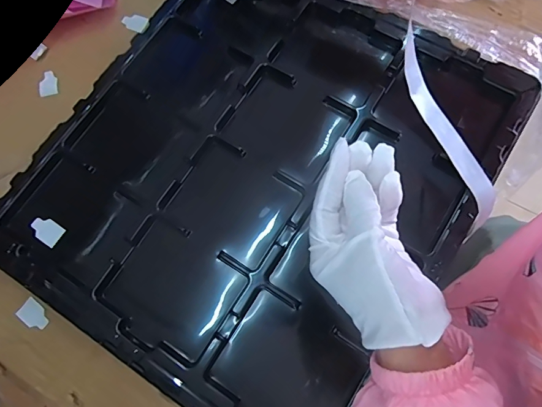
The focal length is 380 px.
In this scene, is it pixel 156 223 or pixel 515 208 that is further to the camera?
pixel 515 208

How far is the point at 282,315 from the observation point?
292 millimetres

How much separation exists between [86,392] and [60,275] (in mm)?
93

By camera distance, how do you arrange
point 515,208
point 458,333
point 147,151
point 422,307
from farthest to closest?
point 515,208, point 147,151, point 458,333, point 422,307

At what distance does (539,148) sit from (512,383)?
304 millimetres

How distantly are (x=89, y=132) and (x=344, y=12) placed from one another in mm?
257

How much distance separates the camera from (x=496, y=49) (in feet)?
1.124

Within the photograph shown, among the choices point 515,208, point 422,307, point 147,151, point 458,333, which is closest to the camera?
point 422,307

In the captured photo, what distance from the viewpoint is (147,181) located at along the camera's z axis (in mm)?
329

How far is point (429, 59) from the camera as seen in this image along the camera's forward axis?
34.2 cm

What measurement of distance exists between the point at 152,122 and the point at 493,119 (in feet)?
0.998

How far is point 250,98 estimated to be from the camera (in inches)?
13.85

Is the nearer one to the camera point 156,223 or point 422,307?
point 422,307

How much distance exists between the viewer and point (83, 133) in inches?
13.25

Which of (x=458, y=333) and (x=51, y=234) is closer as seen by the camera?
(x=458, y=333)

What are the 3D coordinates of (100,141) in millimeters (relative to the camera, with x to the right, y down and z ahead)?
(-149, -54, 336)

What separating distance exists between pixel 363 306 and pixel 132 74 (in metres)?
0.282

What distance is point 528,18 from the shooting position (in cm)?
36.4

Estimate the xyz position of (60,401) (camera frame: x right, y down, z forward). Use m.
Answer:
(-0.163, 0.153, 0.297)

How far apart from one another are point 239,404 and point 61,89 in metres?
0.337

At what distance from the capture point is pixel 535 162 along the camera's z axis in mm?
490

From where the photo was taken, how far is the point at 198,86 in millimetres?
355

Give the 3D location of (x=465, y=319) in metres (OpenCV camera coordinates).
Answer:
(0.186, 0.112, 0.368)
